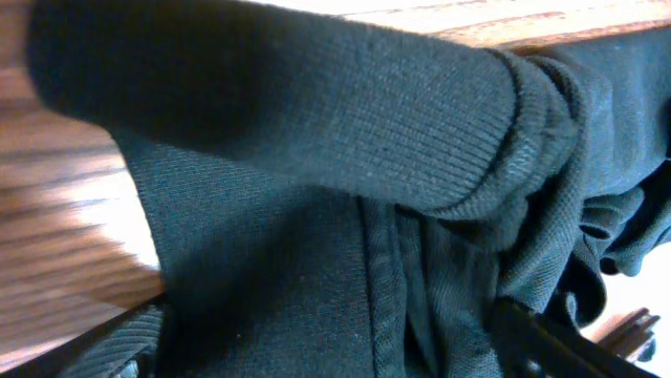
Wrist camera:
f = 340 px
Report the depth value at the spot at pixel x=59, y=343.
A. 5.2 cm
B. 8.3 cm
B.
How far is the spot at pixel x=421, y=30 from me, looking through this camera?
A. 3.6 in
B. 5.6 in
A.
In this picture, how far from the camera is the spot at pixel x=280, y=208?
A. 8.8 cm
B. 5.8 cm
A.
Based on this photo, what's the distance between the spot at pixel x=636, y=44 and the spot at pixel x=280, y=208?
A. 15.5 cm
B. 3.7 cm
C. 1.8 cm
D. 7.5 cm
A.
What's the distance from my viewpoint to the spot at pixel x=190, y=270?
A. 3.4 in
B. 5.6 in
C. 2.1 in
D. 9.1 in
A.
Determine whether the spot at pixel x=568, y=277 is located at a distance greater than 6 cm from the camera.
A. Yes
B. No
A.
